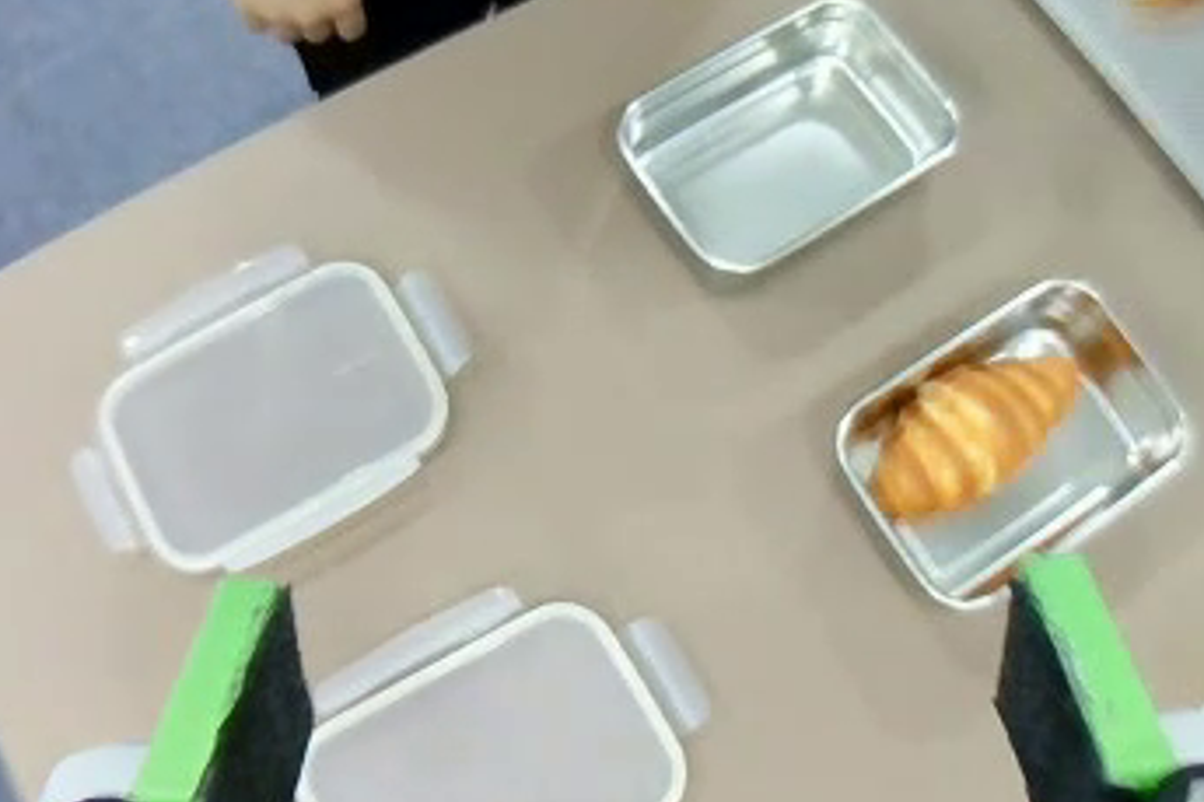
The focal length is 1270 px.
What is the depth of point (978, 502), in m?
0.692
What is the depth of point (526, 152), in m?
0.773
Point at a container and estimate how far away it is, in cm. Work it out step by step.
Location: (806, 124)
Opposite edges: (659, 210), (914, 57)
Apparent size = sqrt((914 - 659)^2 + (210 - 57)^2) = 297 px
True size: about 18.2 cm
Depth = focal length * true size / apparent size = 1270 * 18.2 / 297 = 77.8 cm
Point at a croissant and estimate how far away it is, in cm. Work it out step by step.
Location: (971, 432)
Opposite edges: (925, 383), (1017, 475)
Apparent size = sqrt((1017 - 925)^2 + (475 - 383)^2) = 130 px
True size: about 7.2 cm
Depth = focal length * true size / apparent size = 1270 * 7.2 / 130 = 70.3 cm
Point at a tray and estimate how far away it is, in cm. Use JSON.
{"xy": [1125, 439], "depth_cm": 70.8}
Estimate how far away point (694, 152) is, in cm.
77.7
